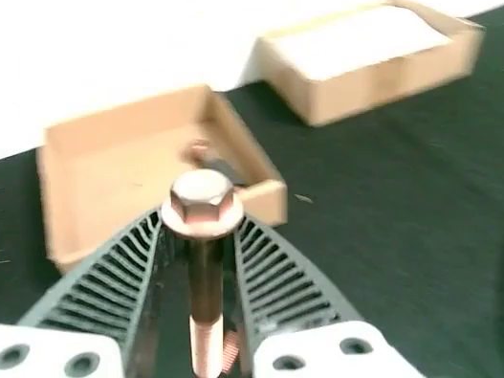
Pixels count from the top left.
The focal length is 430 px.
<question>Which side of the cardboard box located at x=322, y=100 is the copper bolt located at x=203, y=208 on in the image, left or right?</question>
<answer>Left</answer>
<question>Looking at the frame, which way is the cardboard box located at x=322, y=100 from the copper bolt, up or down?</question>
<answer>Up</answer>
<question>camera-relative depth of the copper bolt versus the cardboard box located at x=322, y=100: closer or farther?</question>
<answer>Closer</answer>
